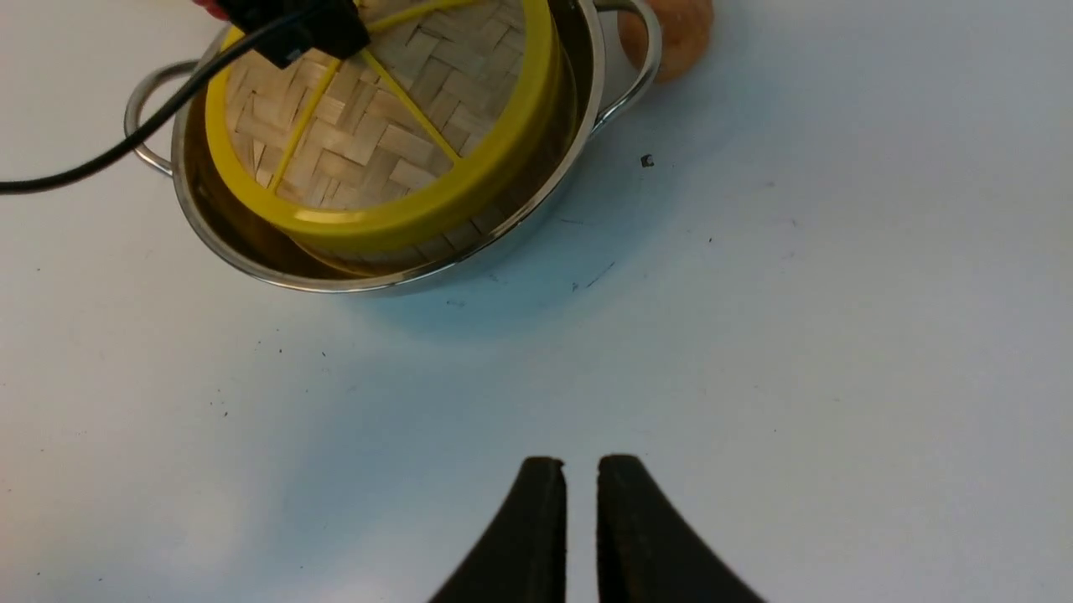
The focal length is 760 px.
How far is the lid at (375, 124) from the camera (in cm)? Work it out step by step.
True span ≈ 19.9 cm
Edge pixels: (206, 124), (545, 124)
Span in the image = 545 - 206 = 339 px
Depth = focal length · true span / span in the image = 760 · 19.9 / 339 = 44.6 cm
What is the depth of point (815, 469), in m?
0.40
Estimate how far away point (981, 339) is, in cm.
40.4
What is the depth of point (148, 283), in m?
0.52
